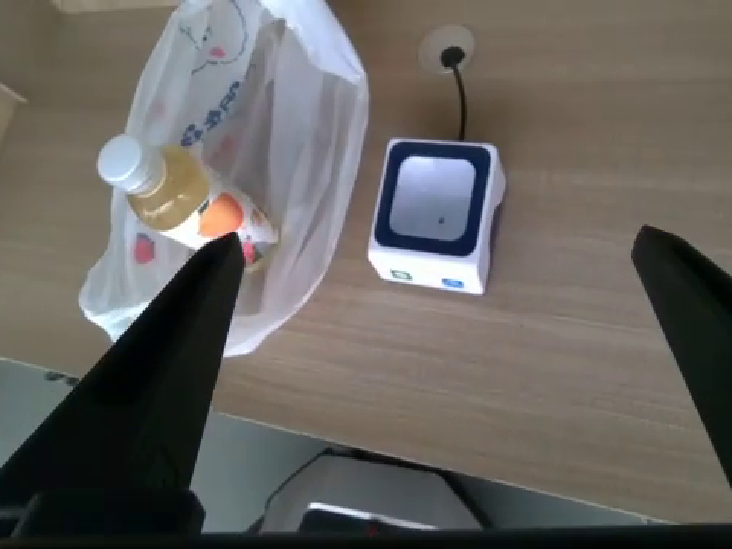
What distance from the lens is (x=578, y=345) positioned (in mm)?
389

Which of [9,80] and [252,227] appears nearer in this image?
[252,227]

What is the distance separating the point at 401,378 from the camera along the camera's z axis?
0.429 metres

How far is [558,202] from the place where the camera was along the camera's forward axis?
0.427 meters

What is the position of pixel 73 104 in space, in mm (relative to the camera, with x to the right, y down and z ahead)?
(-383, -224, 673)

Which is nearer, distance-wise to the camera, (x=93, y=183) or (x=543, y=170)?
(x=543, y=170)

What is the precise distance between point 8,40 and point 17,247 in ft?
0.908

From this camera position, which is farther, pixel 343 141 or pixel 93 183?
pixel 93 183

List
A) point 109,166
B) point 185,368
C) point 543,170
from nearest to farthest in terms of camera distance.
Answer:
point 185,368, point 109,166, point 543,170

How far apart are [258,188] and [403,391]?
0.255m

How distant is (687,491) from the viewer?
1.111 feet

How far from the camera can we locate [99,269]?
16.23 inches

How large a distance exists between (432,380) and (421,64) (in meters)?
0.325

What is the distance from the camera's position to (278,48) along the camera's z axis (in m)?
0.524

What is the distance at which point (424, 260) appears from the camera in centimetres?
39.3

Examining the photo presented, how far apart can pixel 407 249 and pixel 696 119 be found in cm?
27.5

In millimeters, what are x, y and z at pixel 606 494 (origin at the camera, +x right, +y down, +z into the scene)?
(178, 163, 355)

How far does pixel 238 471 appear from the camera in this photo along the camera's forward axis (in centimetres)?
123.2

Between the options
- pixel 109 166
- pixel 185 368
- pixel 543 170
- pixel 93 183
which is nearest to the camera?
pixel 185 368

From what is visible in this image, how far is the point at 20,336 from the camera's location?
58.5cm

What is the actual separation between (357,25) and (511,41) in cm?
17.8

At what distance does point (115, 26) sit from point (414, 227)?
566 millimetres

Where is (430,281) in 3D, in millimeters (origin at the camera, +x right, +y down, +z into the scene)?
(56, 6, 422)
